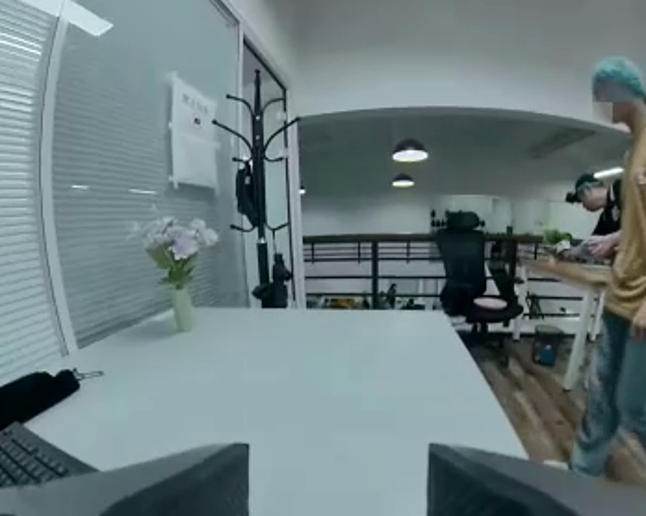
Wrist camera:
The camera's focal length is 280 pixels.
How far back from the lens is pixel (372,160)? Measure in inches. ~256.3 inches
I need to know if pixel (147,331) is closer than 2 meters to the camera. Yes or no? Yes
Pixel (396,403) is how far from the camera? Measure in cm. ~37.6 centimeters
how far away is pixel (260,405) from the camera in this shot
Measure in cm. ~39.3 centimeters
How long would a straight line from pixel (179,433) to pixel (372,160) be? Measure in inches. ~268.9 inches
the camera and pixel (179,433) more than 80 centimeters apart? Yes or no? No
